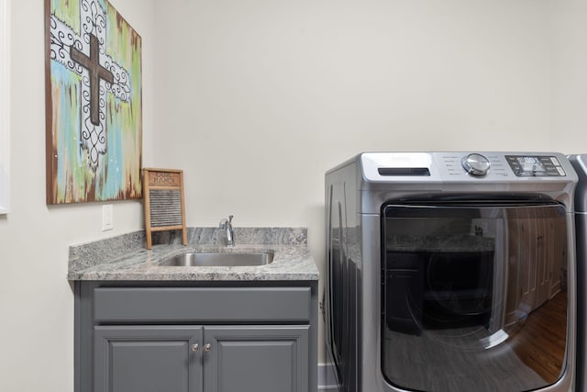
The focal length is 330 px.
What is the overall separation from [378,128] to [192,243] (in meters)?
1.34

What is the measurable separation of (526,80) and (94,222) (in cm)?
256

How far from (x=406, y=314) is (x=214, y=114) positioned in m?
1.54

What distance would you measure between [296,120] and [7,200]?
56.8 inches

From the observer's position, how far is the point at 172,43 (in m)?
2.00

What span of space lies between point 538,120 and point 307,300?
1903 mm

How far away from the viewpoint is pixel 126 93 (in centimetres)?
166

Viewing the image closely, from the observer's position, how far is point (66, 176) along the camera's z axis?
3.92 feet

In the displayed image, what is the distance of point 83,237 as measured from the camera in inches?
52.4

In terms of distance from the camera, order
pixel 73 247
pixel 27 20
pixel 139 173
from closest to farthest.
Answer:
pixel 27 20, pixel 73 247, pixel 139 173

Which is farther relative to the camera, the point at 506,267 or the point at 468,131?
the point at 468,131

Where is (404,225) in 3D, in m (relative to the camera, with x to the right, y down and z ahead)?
(0.37, 0.10, 1.09)

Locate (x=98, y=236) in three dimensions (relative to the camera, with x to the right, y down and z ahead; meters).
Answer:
(-0.86, 0.18, 1.44)

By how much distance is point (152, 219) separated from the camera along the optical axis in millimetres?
1808

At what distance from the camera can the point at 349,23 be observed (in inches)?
79.9

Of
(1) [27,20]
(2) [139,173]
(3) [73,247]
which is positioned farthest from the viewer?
(2) [139,173]

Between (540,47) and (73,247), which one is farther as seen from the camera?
(540,47)

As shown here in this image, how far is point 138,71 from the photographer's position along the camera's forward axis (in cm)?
179

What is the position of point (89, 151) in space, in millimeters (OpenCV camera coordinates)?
(-830, -183, 1332)

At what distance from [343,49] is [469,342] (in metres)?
1.70

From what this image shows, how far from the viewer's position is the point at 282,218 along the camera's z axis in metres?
2.01

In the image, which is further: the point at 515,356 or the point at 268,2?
the point at 268,2

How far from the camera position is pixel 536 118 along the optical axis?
207 cm
